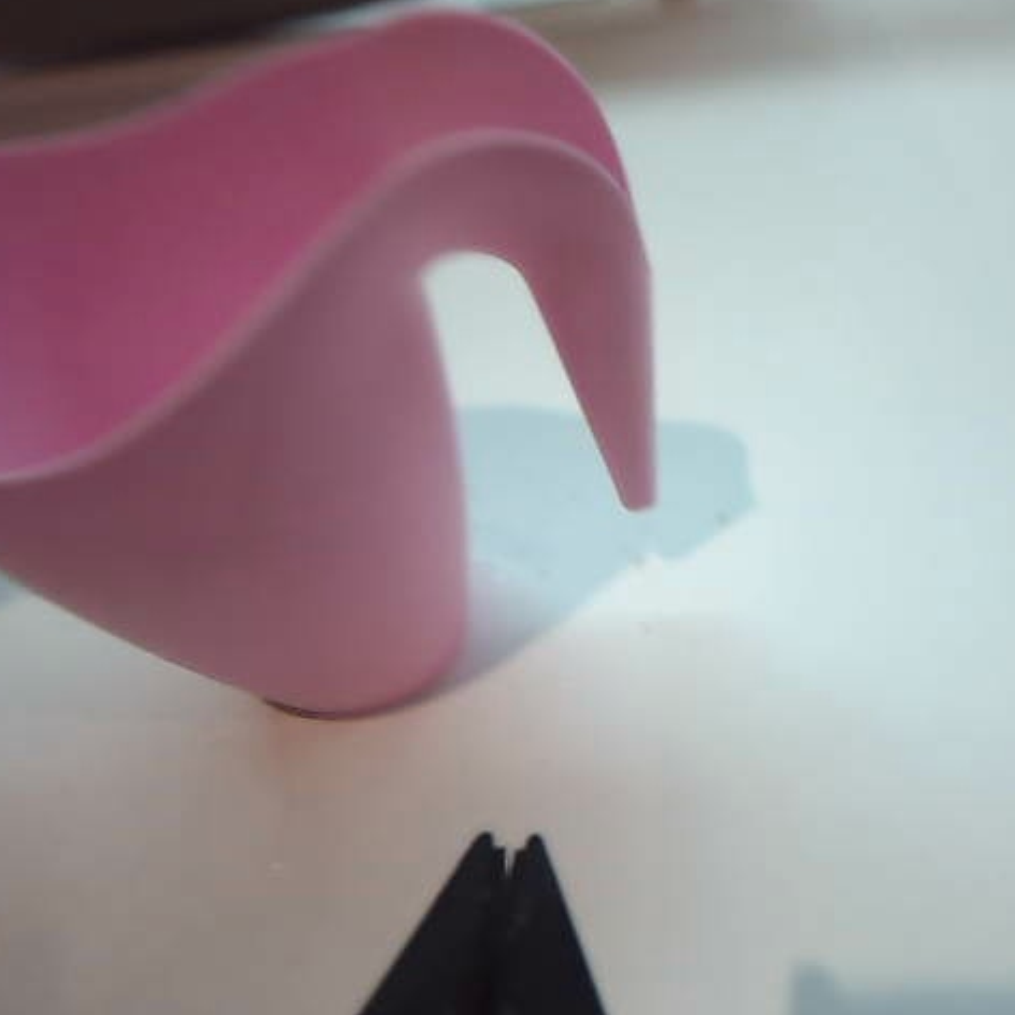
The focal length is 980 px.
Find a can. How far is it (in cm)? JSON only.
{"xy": [269, 416], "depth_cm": 21.1}
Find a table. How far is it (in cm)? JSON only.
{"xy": [938, 628], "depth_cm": 34.9}
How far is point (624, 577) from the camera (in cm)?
38.3
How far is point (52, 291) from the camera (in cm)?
28.6
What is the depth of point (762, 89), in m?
0.54
